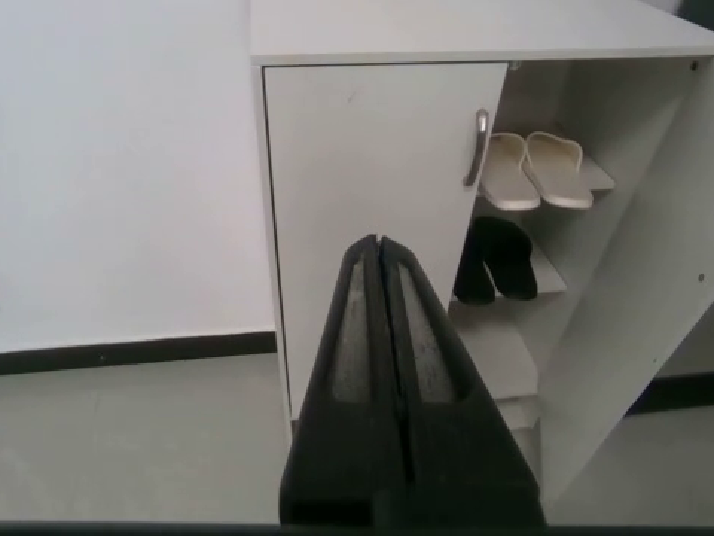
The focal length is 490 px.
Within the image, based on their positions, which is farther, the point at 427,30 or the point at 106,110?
the point at 106,110

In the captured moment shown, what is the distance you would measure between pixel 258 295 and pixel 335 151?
0.575m

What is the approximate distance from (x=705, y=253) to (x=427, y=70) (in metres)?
0.396

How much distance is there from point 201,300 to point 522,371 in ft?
2.186

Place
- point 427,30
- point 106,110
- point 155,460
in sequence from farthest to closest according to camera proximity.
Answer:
point 155,460 → point 106,110 → point 427,30

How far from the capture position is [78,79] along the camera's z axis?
26.46 inches

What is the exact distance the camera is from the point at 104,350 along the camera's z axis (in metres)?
1.027

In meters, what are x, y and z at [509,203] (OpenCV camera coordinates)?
(0.191, -0.081, 0.622)

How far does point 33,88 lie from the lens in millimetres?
670

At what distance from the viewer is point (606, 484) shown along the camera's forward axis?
985 millimetres

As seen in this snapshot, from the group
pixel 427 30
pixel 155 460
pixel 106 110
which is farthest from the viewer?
pixel 155 460

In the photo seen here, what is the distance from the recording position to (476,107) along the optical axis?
509 millimetres

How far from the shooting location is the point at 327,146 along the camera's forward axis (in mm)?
495

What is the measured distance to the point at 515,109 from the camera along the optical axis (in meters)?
0.843

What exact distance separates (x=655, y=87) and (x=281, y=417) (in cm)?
85.5

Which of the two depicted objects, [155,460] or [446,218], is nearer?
[446,218]

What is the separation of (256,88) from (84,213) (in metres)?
0.540

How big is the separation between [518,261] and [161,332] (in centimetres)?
74.3

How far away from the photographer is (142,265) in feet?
2.976

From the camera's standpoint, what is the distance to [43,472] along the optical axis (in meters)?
0.903

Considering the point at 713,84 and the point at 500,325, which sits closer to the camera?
the point at 713,84

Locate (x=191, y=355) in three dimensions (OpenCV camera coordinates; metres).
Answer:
(-0.375, 0.196, 1.084)

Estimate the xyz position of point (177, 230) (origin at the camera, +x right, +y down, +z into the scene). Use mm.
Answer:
(-323, -68, 867)
